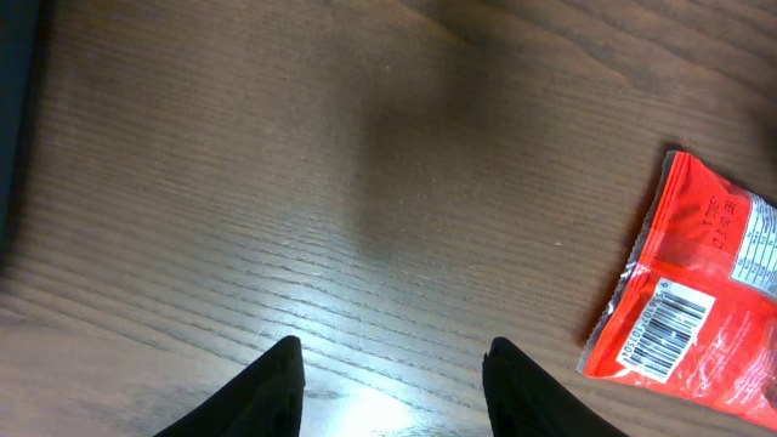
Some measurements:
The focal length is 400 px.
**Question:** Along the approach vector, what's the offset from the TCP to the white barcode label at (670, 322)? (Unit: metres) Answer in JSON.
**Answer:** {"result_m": 0.067}

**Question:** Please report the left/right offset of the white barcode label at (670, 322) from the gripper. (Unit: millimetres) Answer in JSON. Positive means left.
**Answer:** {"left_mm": -127}

